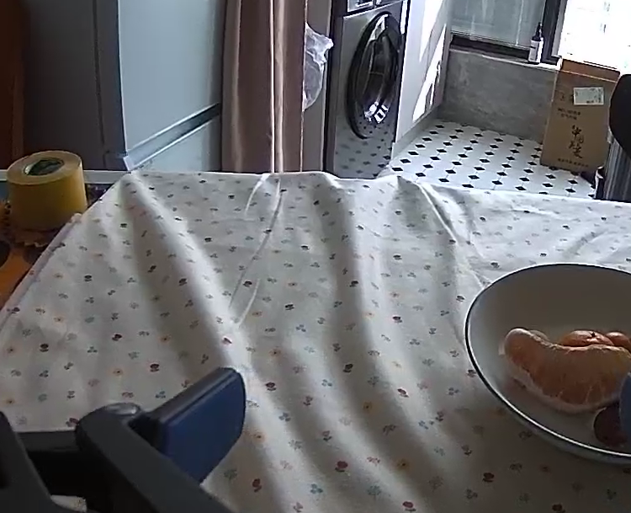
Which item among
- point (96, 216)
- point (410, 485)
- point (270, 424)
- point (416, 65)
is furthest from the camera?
point (416, 65)

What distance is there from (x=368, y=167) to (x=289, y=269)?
174.0cm

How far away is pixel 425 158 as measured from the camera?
252.9 cm

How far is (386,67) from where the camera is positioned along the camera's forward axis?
6.973 ft

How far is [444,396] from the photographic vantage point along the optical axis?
15.76 inches

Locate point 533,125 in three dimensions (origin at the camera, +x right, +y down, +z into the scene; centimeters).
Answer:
(101.9, -62.1, 277.5)

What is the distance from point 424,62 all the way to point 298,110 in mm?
1282

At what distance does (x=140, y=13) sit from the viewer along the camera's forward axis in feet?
3.368

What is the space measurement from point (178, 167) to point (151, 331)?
863 millimetres

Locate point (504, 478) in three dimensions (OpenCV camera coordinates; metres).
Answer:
(0.107, 0.133, 0.341)

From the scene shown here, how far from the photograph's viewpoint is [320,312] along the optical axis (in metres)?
0.475

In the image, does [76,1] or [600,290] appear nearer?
[600,290]

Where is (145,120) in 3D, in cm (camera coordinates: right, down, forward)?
(-32.6, -25.0, 113.3)

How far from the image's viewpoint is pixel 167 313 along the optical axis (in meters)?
0.466

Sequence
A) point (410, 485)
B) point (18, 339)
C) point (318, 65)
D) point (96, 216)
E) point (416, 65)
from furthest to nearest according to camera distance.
point (416, 65) → point (318, 65) → point (96, 216) → point (18, 339) → point (410, 485)

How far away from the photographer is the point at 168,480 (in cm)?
7.9

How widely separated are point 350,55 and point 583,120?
3.831 feet

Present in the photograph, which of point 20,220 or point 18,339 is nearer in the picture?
point 18,339

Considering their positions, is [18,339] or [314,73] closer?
[18,339]

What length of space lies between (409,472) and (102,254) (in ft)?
1.055

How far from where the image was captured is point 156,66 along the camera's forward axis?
3.680ft

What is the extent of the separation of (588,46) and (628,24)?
0.229 m

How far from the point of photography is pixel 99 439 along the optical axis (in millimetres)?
89
